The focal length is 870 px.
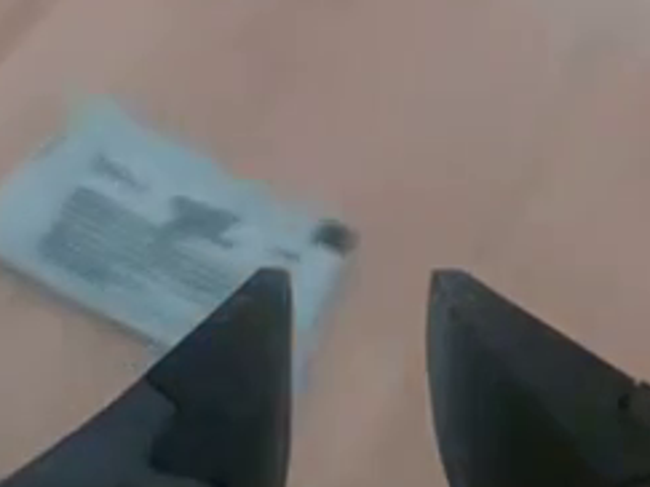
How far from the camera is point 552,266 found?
168mm

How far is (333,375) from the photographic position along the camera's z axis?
15.2 cm

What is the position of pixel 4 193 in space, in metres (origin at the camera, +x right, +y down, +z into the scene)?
(-0.057, -0.009, 0.150)

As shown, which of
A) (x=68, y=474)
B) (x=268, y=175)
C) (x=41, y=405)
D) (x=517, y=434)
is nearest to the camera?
(x=68, y=474)

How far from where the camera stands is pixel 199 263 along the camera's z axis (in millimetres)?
152

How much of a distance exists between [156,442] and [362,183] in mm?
108

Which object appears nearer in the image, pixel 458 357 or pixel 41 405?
pixel 458 357

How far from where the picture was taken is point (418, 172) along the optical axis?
0.554 ft

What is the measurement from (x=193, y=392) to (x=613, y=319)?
11.6 cm

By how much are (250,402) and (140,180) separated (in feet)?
0.301

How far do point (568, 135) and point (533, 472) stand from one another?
0.377 feet

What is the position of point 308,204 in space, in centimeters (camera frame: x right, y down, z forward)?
(-0.3, -0.7, 16.2)

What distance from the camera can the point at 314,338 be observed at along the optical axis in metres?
0.154

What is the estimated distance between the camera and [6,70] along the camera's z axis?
0.519ft

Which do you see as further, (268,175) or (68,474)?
(268,175)

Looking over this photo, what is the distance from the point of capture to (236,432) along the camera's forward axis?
0.215 feet

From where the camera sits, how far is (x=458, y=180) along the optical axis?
0.170 m

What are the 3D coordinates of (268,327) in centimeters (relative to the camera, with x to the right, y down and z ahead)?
(-0.6, 0.8, 8.7)

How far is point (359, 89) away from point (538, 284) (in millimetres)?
51

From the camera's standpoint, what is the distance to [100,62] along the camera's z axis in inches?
6.41

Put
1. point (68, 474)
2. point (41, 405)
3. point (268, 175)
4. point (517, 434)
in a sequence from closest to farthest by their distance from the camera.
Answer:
point (68, 474) → point (517, 434) → point (41, 405) → point (268, 175)

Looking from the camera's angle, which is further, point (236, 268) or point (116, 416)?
point (236, 268)

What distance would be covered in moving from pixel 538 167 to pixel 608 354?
0.038 m
